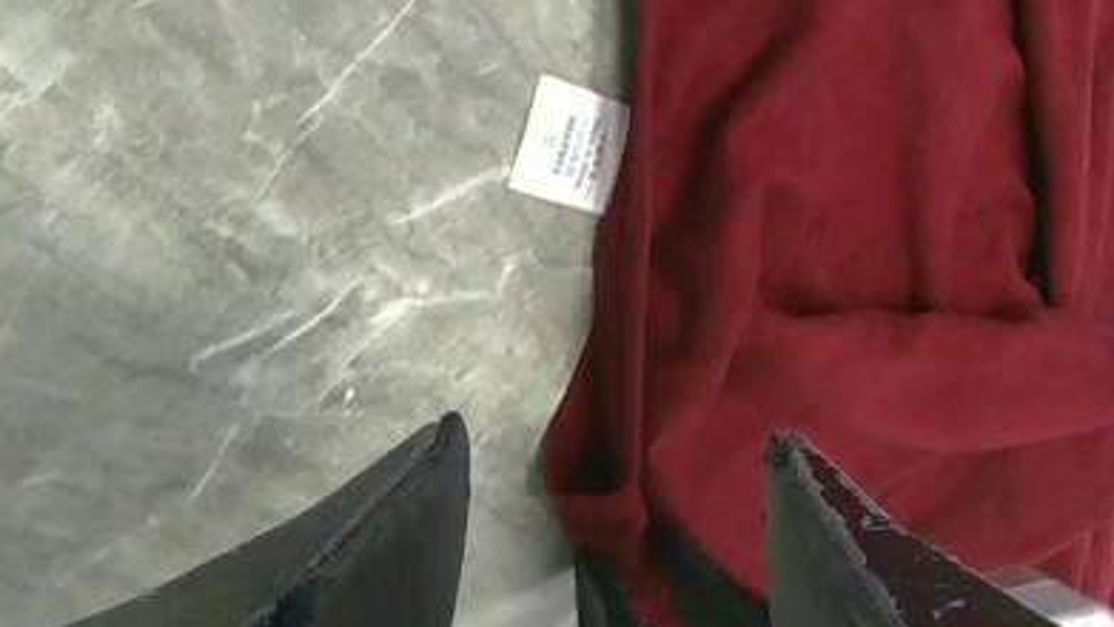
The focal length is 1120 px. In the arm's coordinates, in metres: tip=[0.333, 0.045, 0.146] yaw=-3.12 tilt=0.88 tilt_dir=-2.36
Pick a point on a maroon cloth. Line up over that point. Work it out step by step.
Maroon cloth: pixel (878, 240)
Where the gripper would land: (238, 251)
Offset right in the image ≈ 0.212 m
Offset up in the image ≈ -0.030 m
Image right, in the arm's axes = (cos(yaw), sin(yaw)) = (cos(-3.12), sin(-3.12)) = (-1.000, -0.022)
Image up, in the arm's axes = (-sin(yaw), cos(yaw)) = (0.022, -1.000)
Move = offset right × image right + offset up × image up = 0.212 × (-1.000, -0.022) + (-0.030) × (0.022, -1.000) = (-0.213, 0.025) m
New position = tip + move = (0.333, 0.045) + (-0.213, 0.025) = (0.120, 0.070) m
Distance to move = √((-0.213)² + 0.025²) = 0.214 m
Already lined up (within 0.02 m)? 0.214 ≥ 0.02, so no
